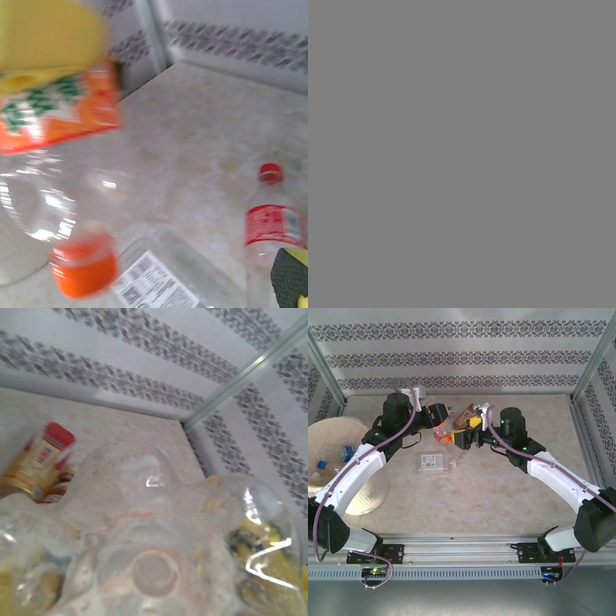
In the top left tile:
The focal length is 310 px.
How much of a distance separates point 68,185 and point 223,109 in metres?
0.520

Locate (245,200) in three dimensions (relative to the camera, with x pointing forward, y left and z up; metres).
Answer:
(0.442, -0.127, -0.065)

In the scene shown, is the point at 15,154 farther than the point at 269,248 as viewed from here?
No

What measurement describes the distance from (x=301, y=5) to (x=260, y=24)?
0.269ft

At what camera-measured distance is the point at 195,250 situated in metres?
0.408

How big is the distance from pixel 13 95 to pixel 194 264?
34.5cm

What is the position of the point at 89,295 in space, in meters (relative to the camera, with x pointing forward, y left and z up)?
(0.132, 0.028, -0.062)

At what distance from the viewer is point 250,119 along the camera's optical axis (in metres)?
0.559

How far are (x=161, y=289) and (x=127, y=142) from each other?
13.36 inches

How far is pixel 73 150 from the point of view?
0.119 m

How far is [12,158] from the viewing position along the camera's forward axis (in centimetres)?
11.8

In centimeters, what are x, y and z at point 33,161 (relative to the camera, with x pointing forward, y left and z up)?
(11.7, 4.8, -0.3)

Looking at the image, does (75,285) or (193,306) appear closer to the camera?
(75,285)

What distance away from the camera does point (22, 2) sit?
8.3cm

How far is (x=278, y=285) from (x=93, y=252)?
0.240 ft

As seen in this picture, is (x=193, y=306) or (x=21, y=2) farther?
(x=193, y=306)

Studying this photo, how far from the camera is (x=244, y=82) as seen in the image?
25.46 inches

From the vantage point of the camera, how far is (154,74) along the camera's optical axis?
2.798ft

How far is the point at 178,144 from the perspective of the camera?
569mm

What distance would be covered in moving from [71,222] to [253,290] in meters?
0.297

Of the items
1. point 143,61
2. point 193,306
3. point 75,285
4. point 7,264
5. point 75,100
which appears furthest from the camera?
point 143,61

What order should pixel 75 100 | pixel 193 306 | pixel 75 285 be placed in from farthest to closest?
1. pixel 193 306
2. pixel 75 285
3. pixel 75 100

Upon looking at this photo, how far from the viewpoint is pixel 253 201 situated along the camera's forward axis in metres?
0.432
